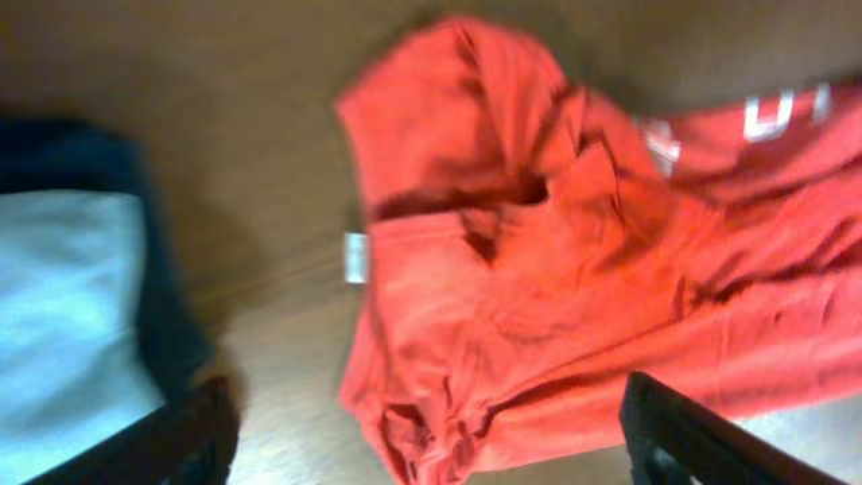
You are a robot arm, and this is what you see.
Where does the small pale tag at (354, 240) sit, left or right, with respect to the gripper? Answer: left
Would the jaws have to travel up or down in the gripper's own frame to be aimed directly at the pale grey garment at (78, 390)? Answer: down
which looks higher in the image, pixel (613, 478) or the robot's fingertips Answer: the robot's fingertips
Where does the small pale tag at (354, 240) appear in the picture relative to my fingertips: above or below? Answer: above
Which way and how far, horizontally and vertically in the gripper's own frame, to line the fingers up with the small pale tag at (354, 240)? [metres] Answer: left by 0.051 m, down by 0.054 m
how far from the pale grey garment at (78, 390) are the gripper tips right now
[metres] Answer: 0.212 m
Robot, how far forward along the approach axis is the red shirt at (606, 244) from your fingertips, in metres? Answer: 0.173 m
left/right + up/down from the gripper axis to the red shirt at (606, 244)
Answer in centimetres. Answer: right by 10.8 cm, down by 4.8 cm
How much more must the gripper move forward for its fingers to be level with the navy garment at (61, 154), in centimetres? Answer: 16.1 cm
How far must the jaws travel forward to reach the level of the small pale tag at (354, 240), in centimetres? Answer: 19.1 cm
